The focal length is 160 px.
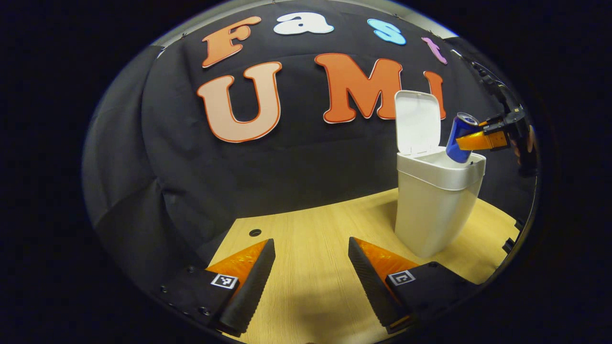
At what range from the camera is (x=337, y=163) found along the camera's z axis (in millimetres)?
519

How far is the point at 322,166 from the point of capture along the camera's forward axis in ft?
1.696

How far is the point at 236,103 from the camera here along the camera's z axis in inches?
15.98

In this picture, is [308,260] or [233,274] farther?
[308,260]

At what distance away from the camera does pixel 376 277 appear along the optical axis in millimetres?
71

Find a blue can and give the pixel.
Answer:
(456, 150)

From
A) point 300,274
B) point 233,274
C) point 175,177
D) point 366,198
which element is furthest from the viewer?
point 366,198

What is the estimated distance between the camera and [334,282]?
0.928 feet

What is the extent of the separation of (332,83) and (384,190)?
0.524 m

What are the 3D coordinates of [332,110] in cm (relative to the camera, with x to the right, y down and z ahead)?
(8.5, -23.6, 44.0)

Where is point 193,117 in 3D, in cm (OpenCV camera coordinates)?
(-40.4, -24.0, 40.3)

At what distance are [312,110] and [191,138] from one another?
44.8 centimetres

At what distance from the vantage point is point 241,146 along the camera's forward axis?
0.469 meters

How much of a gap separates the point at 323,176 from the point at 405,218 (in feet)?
1.026

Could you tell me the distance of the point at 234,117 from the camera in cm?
42.1

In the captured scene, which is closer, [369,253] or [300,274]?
[369,253]

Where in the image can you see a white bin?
(433,210)

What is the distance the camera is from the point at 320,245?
0.424 metres

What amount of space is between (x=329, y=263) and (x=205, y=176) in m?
0.531
